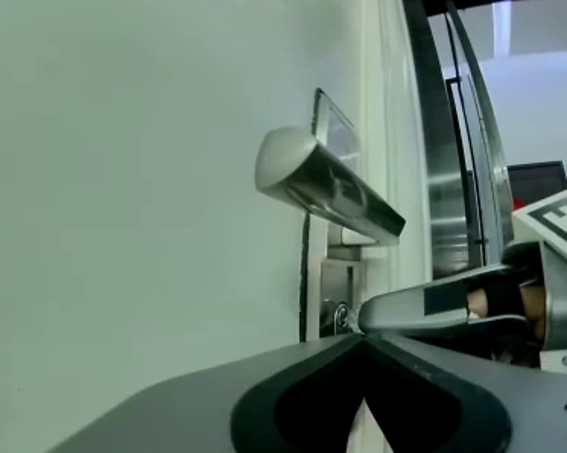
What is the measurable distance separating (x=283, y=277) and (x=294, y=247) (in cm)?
2.2

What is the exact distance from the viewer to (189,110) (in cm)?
10.9

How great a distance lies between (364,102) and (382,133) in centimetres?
5.4

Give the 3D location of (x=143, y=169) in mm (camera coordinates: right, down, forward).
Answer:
(-60, -23, 95)

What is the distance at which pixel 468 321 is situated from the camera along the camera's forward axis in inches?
3.50

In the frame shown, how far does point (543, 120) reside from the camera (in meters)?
1.454

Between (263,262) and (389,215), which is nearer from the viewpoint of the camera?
(389,215)

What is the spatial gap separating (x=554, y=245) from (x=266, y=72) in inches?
8.14

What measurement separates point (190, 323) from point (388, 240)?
0.122 metres

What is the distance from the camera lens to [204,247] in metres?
0.114

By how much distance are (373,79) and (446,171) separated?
366 mm

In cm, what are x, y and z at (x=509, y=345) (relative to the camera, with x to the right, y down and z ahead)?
(12.9, 7.5, 8.4)

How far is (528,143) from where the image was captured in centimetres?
159.3

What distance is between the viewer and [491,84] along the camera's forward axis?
1.881m

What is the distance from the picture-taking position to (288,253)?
15.4 centimetres

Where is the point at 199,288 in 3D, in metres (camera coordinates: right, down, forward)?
(-0.040, 0.029, 0.110)

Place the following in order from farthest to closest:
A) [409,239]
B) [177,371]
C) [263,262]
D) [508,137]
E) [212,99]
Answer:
1. [508,137]
2. [409,239]
3. [263,262]
4. [212,99]
5. [177,371]

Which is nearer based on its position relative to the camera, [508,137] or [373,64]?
[373,64]

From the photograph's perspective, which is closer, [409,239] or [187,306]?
[187,306]

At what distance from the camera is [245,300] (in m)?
0.128

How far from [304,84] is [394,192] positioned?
14.5 centimetres

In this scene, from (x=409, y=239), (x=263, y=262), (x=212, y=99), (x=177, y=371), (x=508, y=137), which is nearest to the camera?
(x=177, y=371)

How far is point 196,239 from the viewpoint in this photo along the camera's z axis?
11.1 centimetres
